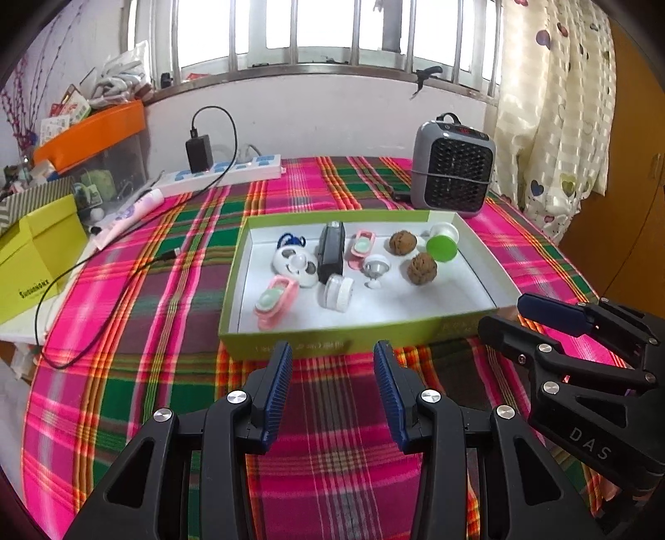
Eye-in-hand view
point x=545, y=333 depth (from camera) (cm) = 18.7
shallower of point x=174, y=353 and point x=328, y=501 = point x=328, y=501
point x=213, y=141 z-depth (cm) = 48.9
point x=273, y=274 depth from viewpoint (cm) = 23.5
